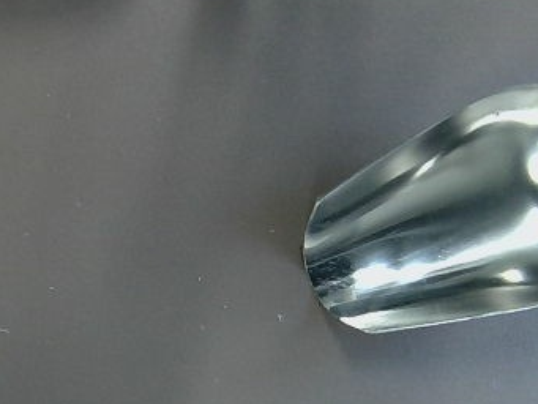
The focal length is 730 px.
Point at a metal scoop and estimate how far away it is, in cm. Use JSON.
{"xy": [483, 210], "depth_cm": 32.3}
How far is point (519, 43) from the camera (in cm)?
36.3
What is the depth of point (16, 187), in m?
0.37
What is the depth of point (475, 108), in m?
0.33
